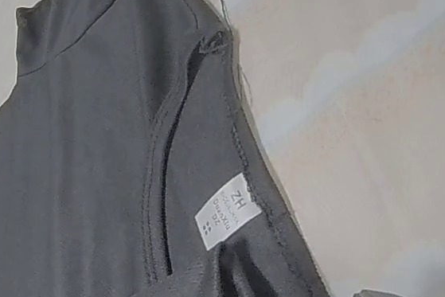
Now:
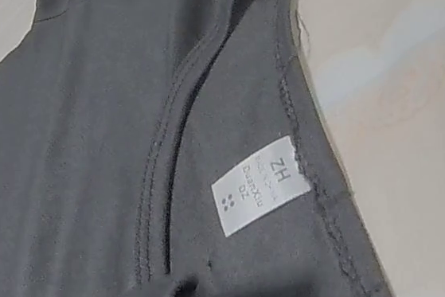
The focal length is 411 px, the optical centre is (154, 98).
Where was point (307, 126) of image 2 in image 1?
[254, 163]
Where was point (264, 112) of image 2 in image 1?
[223, 154]
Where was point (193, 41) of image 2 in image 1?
[161, 96]
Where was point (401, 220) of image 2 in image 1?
[326, 229]
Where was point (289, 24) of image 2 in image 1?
[233, 78]
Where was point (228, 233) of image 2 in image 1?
[210, 251]
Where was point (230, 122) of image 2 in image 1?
[199, 164]
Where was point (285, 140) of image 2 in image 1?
[239, 176]
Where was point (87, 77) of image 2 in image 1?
[79, 130]
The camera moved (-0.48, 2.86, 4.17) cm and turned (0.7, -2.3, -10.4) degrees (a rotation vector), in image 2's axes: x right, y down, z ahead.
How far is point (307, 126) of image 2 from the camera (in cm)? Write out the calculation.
Match in image 1: (254, 163)
Lens distortion: too large to triangulate
Estimated depth ≈ 12.2 cm
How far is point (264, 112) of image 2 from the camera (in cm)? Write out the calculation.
Match in image 1: (223, 154)
Lens distortion: small
Corrected for the turn = (223, 154) rotated by (-0.7, 2.3, 10.4) degrees = (228, 173)
Parallax in y = 173 - 112 = 61 px
Pixels from centre = 173 - 98 = 75 px
Depth = (focal length × move down - pixels from centre × move ahead) / parallax = (411 × 2.86 - 75 × 4.17) / 61 = (1175.46 - 312.75) / 61 = 862.71 / 61 = 14.1 cm
